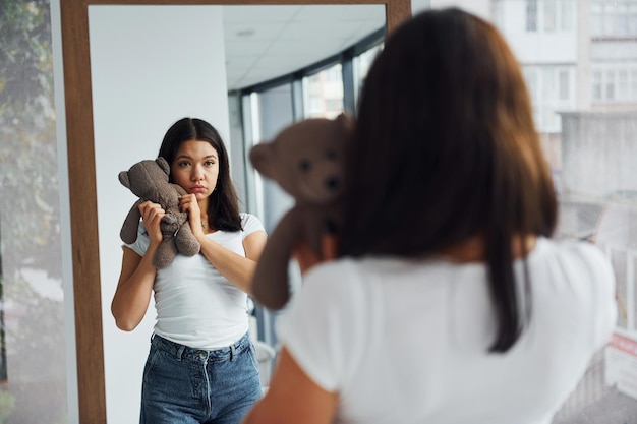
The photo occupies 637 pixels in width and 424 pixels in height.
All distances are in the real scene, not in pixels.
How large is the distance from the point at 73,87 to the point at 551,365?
1.71 meters

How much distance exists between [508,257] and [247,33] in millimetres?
1605

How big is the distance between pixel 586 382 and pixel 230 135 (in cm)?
142

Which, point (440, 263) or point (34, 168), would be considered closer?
point (440, 263)

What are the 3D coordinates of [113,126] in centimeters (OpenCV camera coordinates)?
(-60, -25, 203)

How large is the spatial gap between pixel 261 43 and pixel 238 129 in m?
0.27

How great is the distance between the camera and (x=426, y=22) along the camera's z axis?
2.15 feet

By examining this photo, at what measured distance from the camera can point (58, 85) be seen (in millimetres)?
2014

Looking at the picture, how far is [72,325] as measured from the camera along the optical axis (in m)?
2.04

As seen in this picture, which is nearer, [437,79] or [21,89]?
[437,79]

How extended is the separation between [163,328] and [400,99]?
107 cm

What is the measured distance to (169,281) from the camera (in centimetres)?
156

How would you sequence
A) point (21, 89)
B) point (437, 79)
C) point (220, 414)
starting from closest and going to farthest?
1. point (437, 79)
2. point (220, 414)
3. point (21, 89)

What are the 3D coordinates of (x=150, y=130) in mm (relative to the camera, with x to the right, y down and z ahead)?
(-486, -235, 2010)

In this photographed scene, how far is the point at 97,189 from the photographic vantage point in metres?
2.03

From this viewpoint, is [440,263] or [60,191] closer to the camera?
[440,263]

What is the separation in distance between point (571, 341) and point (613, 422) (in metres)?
1.90

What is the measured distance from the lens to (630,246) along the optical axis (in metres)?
2.29

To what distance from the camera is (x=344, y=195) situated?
696 millimetres

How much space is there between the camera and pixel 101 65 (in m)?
2.03

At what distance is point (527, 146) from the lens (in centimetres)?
66

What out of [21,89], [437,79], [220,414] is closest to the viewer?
[437,79]

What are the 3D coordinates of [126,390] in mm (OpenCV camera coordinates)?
(-562, 525, 2043)
